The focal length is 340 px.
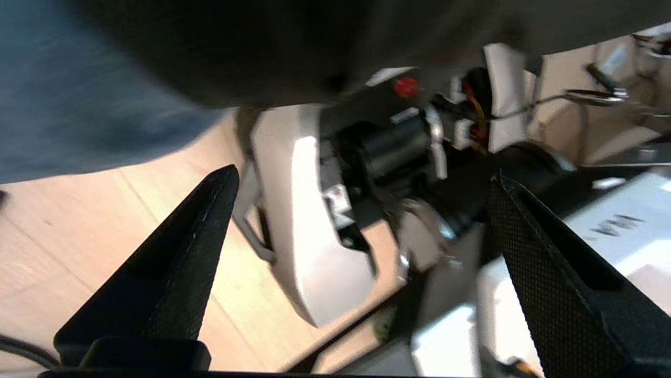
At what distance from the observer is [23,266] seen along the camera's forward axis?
548 mm

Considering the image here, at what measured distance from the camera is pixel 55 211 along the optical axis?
54.4 cm

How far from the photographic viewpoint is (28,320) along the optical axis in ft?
1.99

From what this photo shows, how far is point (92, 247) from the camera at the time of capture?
0.58 metres

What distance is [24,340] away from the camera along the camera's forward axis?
62.7cm

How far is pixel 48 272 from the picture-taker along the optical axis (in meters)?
0.57

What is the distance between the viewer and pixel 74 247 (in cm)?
56.8
